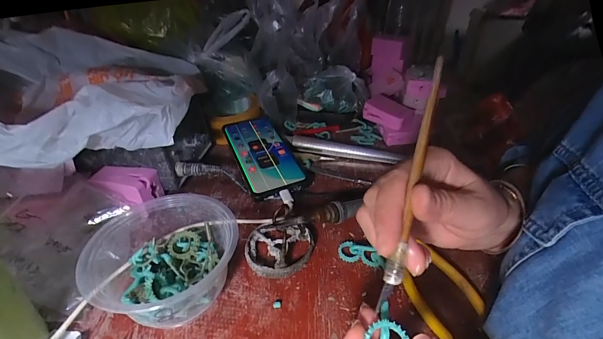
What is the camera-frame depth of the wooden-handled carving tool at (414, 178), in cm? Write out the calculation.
Opposite edges: (440, 56), (387, 300)
True size across the view ≈ 14.6 cm
Size in pixels = sqrt((440 - 387)^2 + (300 - 56)^2) = 250 px
Focal length ≈ 300 px
Distance = focal length * true size / size in pixels = 300 * 14.6 / 250 = 17.5 cm
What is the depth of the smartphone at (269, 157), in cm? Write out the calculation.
Opposite edges: (245, 120), (278, 192)
True size across the view ≈ 11.0 cm
Size in pixels = sqrt((278 - 245)^2 + (192 - 120)^2) = 79 px
Distance = focal length * true size / size in pixels = 300 * 11.0 / 79 = 41.8 cm
